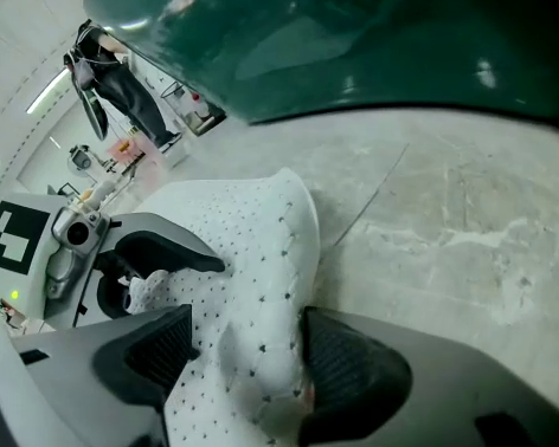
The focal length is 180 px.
(1) is the spot at (x=391, y=289) further away than 50 mm from cam
Return a boolean.
Solution: True
(2) For the spot at (x=300, y=282) and the spot at (x=329, y=211), which is farther from the camera? Answer in a sentence.
Solution: I think the spot at (x=329, y=211).
(3) dist the spot at (x=329, y=211) to the spot at (x=391, y=289)? Tell me briefly.
Solution: Approximately 83 mm.
(4) How much more distant than the spot at (x=287, y=305) is the spot at (x=360, y=183)? Answer in a sentence.
Solution: I'd say 75 mm.
(5) Check: the spot at (x=124, y=151) nearer than 7000 mm to camera? Return a boolean.
Solution: True
(6) For this image, determine the depth of the spot at (x=386, y=226). Answer in a sentence.
Solution: I'd estimate 131 mm.
